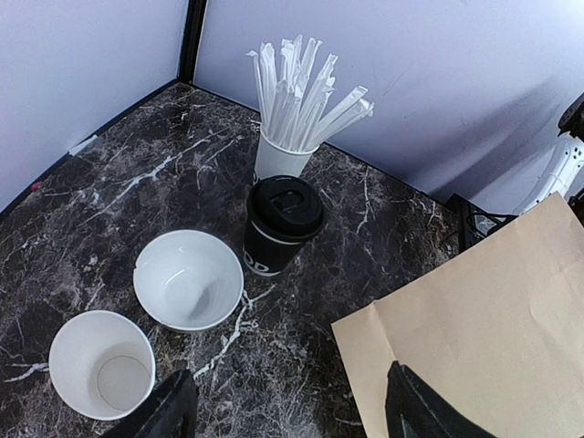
If the gripper's fingertips are the origin and the axes are the camera's (x right, y down, z forward), what are the black coffee cup's coordinates in centimeters? -> (-0.2, -6.7, 23.7)
